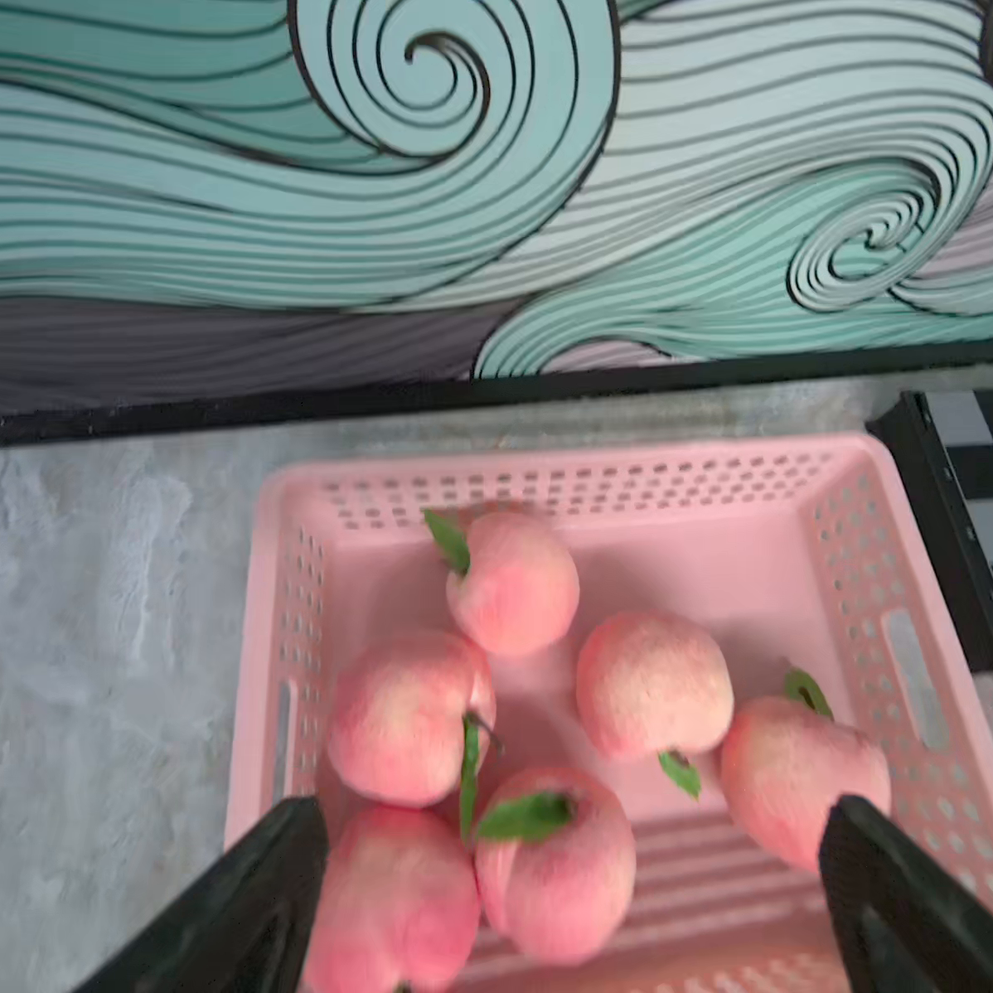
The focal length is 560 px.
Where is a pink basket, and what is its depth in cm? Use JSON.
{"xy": [752, 535], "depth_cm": 38.9}
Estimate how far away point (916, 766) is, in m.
0.299
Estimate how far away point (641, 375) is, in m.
0.445
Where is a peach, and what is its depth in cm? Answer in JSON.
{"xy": [558, 884], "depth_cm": 23.5}
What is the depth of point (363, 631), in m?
0.327
